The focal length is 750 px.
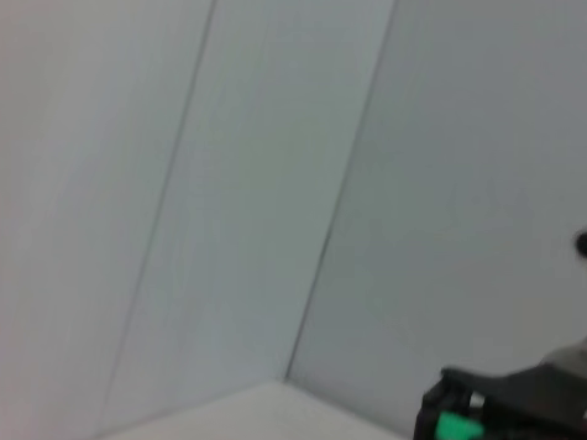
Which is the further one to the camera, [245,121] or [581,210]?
[581,210]

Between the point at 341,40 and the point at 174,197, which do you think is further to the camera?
the point at 341,40

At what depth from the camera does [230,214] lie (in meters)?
0.811

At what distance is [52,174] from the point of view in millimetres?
565

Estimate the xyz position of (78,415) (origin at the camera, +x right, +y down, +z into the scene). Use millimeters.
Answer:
(-195, 178, 687)

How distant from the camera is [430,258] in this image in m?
1.001

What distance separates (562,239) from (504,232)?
6.8cm

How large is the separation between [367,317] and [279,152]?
29.4 cm

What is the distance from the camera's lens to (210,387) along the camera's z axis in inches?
35.05

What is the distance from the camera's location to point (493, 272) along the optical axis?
3.167ft

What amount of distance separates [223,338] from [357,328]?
234 millimetres

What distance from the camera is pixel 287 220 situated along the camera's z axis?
0.935 m

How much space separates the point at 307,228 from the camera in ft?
3.252

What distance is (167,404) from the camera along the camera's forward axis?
2.678 ft

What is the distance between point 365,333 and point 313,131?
0.967ft

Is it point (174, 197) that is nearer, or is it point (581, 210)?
point (174, 197)

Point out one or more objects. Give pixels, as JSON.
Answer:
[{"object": "green cap", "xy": [450, 430]}]

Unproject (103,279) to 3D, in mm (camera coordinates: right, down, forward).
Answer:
(-167, 53, 657)
